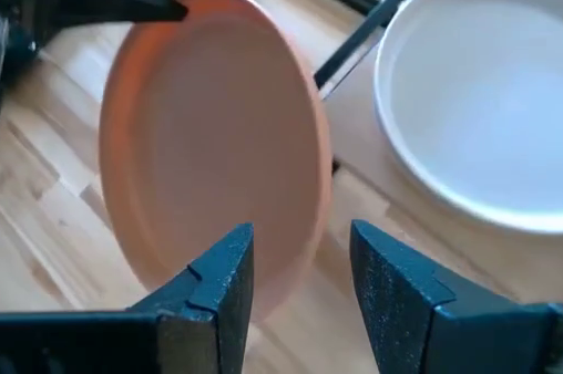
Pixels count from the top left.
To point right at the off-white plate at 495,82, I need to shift 15 centimetres right and 3 centimetres up.
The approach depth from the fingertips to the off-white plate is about 17 centimetres.
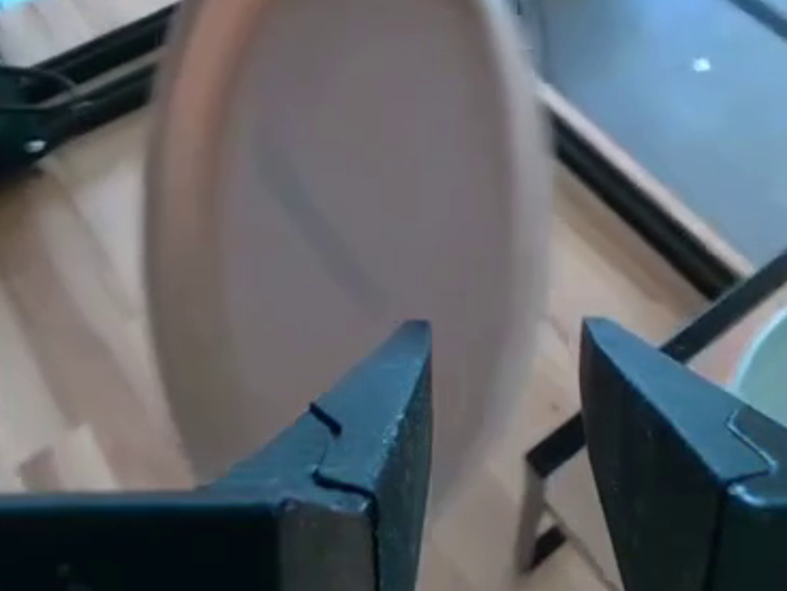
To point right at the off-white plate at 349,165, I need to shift 4 centimetres left and 0 centimetres up.
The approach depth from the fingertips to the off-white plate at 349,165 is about 9 centimetres.
